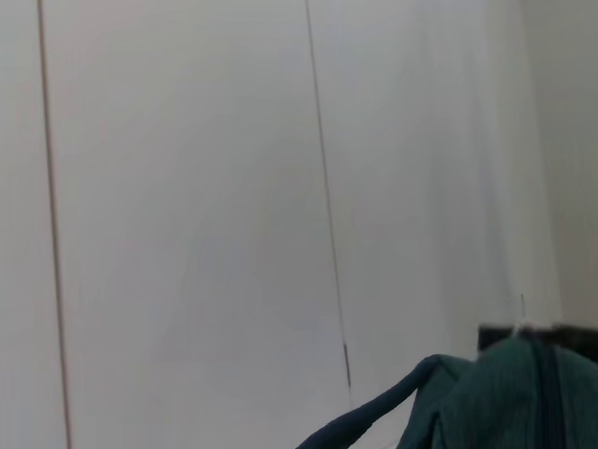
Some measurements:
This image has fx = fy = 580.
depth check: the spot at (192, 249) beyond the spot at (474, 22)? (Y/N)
N.
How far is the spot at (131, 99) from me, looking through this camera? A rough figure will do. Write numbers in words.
Five hundred three millimetres.
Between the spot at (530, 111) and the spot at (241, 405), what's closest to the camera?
The spot at (241, 405).
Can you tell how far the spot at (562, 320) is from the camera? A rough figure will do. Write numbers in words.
One thousand four hundred thirty millimetres.
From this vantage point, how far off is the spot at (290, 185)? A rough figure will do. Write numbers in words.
Six hundred fifty-seven millimetres.
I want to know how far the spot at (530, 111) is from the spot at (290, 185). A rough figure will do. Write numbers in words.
One thousand fifty-seven millimetres.
